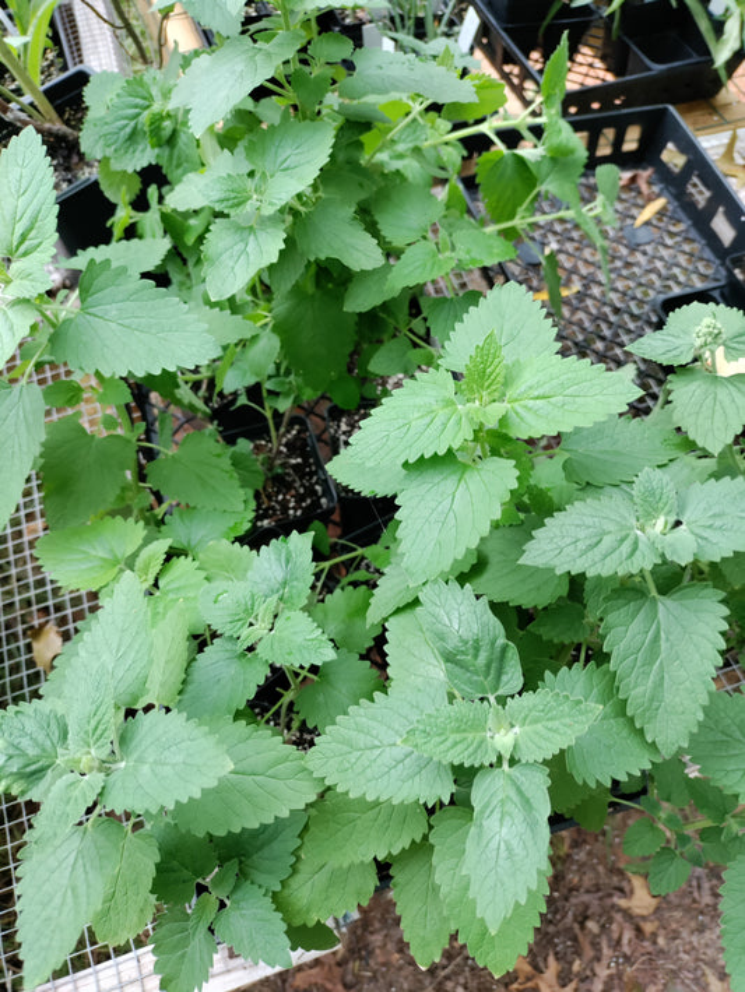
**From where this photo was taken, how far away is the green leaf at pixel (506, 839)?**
About 39.7 cm

